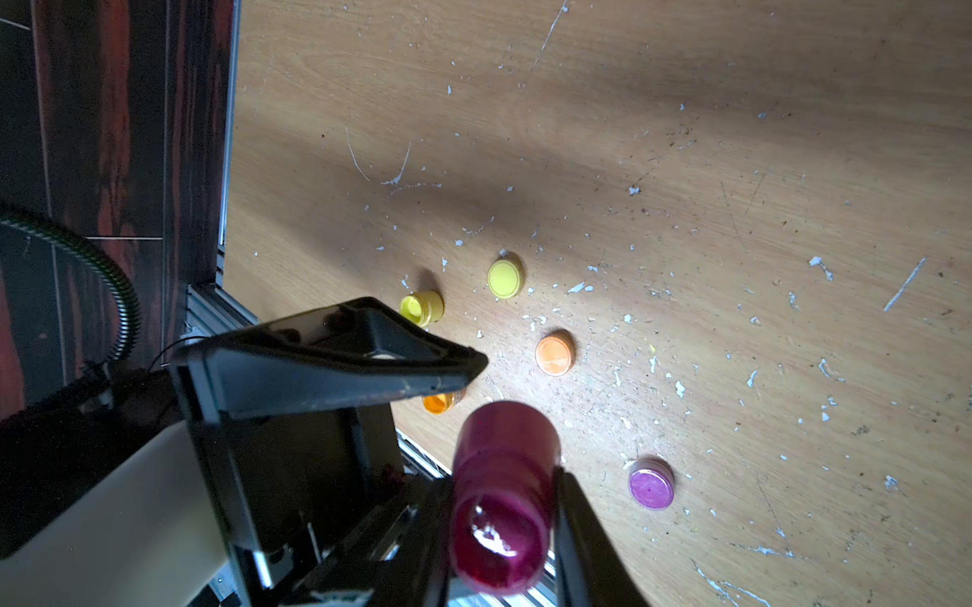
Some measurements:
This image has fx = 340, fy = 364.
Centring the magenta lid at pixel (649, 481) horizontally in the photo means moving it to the left.
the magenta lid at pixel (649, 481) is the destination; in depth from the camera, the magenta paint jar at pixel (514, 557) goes farther
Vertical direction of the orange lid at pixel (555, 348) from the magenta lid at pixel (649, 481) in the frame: up
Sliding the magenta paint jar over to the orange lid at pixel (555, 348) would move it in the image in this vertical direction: up.
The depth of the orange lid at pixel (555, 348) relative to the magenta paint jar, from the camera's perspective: farther.
